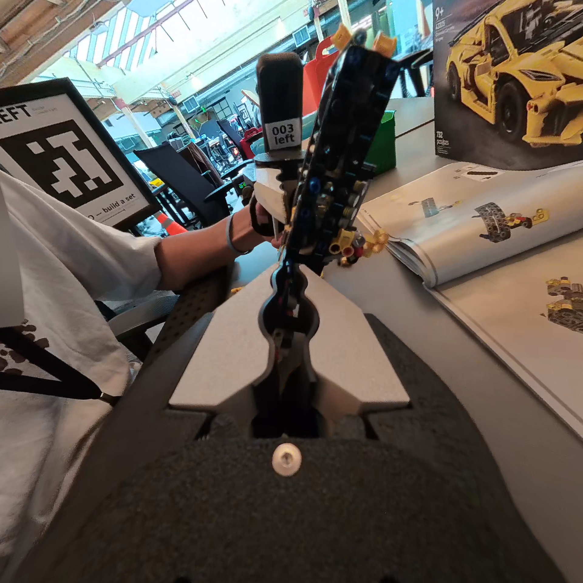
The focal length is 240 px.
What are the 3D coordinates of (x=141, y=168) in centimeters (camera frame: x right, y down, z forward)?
(-247.6, -204.4, 404.9)

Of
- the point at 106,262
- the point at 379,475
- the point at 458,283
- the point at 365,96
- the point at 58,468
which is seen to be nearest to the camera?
the point at 379,475

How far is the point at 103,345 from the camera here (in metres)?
0.356

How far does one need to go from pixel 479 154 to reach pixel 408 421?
47.8 cm

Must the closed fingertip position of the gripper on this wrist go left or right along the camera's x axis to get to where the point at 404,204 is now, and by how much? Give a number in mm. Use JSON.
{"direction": "right", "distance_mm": 182}

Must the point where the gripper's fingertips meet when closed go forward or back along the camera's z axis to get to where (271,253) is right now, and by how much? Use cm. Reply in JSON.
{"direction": "forward", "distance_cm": 31.3}

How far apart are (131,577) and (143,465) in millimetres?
18

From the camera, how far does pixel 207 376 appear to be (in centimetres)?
7.1

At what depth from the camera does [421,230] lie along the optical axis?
0.288m

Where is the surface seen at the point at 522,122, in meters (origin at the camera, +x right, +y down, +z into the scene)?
(0.280, -0.204, 0.296)

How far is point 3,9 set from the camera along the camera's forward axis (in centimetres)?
330.0

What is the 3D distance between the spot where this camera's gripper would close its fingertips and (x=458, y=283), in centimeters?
18.4

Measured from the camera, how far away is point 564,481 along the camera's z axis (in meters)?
0.125

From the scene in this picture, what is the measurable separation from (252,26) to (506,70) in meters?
6.878

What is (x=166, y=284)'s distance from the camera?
17.18 inches

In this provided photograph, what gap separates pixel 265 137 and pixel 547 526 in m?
0.364

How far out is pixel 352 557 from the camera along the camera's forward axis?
3.8 centimetres

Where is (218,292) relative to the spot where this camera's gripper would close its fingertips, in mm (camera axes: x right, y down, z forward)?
(-119, 17, 251)

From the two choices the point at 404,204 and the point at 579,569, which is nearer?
the point at 579,569

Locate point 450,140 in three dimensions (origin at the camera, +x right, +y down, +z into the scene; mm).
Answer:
(276, -262, 425)

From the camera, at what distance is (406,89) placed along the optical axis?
3727mm

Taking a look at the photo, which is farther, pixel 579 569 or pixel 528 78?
pixel 528 78

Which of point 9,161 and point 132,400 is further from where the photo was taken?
point 9,161

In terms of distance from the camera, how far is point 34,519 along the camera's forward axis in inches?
9.19

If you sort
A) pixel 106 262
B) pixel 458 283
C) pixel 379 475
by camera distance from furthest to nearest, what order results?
pixel 106 262 > pixel 458 283 > pixel 379 475

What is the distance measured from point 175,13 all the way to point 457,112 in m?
6.850

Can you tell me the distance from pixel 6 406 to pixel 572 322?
493mm
